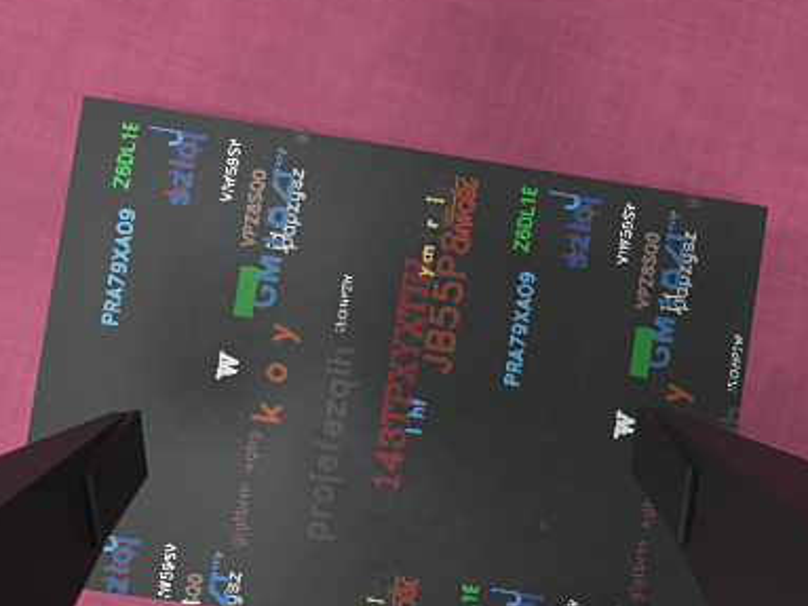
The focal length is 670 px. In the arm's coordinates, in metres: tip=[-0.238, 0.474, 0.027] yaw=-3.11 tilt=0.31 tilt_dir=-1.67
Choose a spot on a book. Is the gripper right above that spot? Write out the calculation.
Book: pixel (393, 379)
Spot straight below the gripper: (377, 391)
Offset right in the picture ≈ 0.004 m
Offset up in the picture ≈ 0.004 m
Picture right, in the arm's axes = (cos(yaw), sin(yaw)) = (cos(-3.11), sin(-3.11)) = (-1.000, -0.032)
Picture up, in the arm's axes = (-sin(yaw), cos(yaw)) = (0.032, -1.000)
Move = offset right * picture right + offset up * picture up = 0.004 * (-1.000, -0.032) + 0.004 * (0.032, -1.000) = (-0.004, -0.004) m
Target = tip + move = (-0.238, 0.474) + (-0.004, -0.004) = (-0.242, 0.470) m
Distance to move = sqrt((-0.004)^2 + (-0.004)^2) = 0.006 m
Lined up (within 0.02 m)? 0.006 < 0.02, so yes
